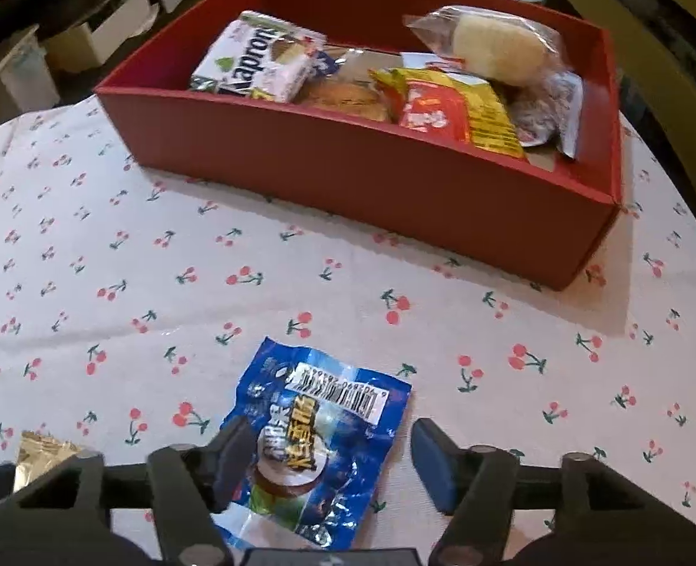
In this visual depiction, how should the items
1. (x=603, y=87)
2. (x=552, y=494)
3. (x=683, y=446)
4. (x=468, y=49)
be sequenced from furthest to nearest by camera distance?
(x=468, y=49)
(x=603, y=87)
(x=683, y=446)
(x=552, y=494)

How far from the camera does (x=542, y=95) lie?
0.822ft

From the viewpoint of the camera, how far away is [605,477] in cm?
7.2

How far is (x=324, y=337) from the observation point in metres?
0.201

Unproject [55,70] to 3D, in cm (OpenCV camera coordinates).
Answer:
(-57.9, -44.9, 66.8)

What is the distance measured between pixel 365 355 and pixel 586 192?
4.65 inches

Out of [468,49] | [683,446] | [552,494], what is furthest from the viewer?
[468,49]

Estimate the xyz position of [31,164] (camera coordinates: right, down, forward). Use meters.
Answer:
(-0.266, -0.109, 0.294)

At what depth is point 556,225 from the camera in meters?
0.170

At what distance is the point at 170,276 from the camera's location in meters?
0.225

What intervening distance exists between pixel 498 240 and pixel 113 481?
0.180 meters

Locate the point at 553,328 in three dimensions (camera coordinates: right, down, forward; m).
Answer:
(0.100, 0.020, 0.196)

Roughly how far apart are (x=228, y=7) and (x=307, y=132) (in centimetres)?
20.2

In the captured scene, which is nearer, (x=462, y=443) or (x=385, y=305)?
(x=462, y=443)

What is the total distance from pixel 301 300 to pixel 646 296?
18.7 cm

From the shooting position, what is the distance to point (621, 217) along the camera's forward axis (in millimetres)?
230

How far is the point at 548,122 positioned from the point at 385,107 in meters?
0.106

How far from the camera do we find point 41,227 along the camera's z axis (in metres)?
0.258

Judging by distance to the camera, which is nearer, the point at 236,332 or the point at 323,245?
the point at 236,332

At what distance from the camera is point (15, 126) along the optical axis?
12.57 inches

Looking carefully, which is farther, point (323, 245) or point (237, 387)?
point (323, 245)

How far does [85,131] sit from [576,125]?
0.376 meters

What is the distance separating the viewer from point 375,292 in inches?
8.34
